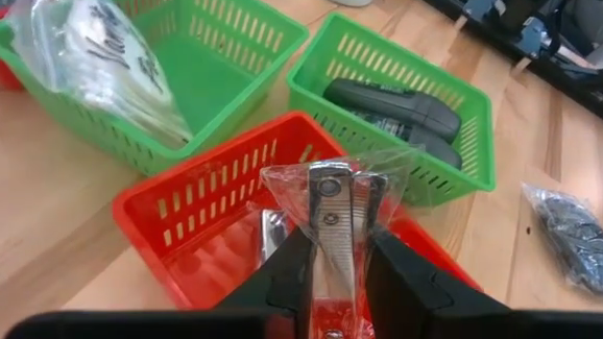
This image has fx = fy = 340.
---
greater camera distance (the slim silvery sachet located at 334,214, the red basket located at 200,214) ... The red basket.
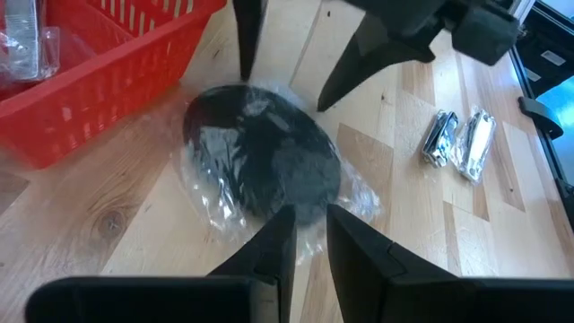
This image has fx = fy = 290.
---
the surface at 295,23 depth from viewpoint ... 250 millimeters.
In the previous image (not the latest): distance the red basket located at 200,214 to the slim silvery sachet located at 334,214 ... 120 millimeters.
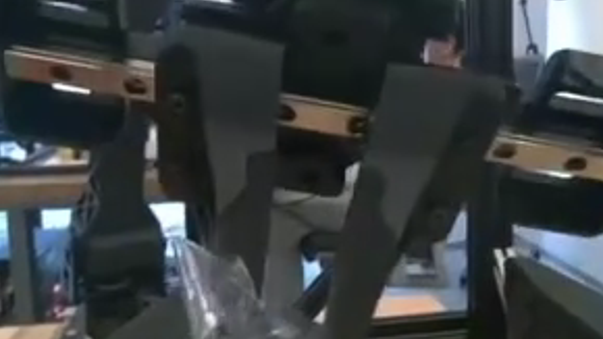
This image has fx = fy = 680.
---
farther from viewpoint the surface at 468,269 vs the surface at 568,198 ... The surface at 468,269.
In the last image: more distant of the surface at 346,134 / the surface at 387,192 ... The surface at 346,134.
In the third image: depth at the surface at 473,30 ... 624 millimeters.
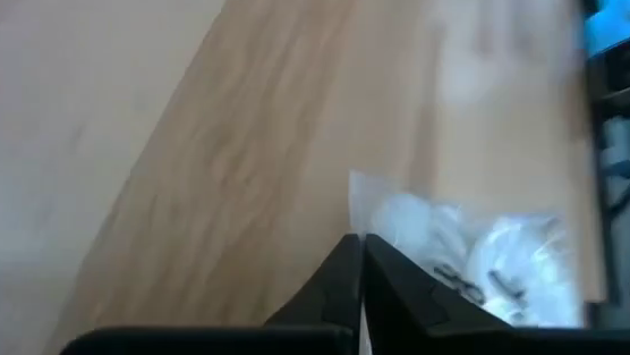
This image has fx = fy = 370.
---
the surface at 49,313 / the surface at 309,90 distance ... 98 millimeters.
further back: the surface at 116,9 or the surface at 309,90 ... The surface at 309,90.
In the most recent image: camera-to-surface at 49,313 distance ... 82 millimeters.
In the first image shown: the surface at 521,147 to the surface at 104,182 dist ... 391 millimeters.
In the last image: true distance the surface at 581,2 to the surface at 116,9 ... 339 millimeters.
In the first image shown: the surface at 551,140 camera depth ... 393 millimeters.
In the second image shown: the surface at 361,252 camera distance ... 70 millimeters.
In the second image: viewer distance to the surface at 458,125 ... 265 millimeters.
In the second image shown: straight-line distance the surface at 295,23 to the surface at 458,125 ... 174 millimeters.
